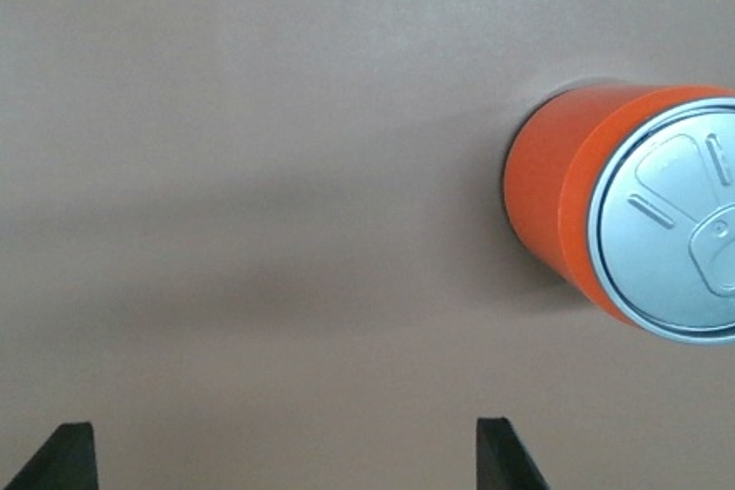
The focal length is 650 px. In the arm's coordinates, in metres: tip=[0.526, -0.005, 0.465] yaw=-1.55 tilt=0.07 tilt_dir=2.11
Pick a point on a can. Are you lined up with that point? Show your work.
Can: at (687, 203)
Going straight down, the gripper lands at: (342, 182)
Error right in the picture ≈ 0.232 m
Error up in the picture ≈ 0.012 m, after correcting for the viewing angle (in raw pixels, the point is below the landing spot)
Picture right, in the arm's axes = (cos(yaw), sin(yaw)) = (cos(-1.55), sin(-1.55)) = (0.021, -1.000)
Picture up, in the arm's axes = (-sin(yaw), cos(yaw)) = (1.000, 0.021)
Move = error right × picture right + error up × picture up = 0.232 × (0.021, -1.000) + 0.012 × (1.000, 0.021) = (0.017, -0.232) m
Goal = tip + move = (0.526, -0.005) + (0.017, -0.232) = (0.543, -0.237) m
Length of the move = √(0.017² + (-0.232)²) = 0.233 m
Lined up (within 0.02 m)? 0.233 ≥ 0.02, so no
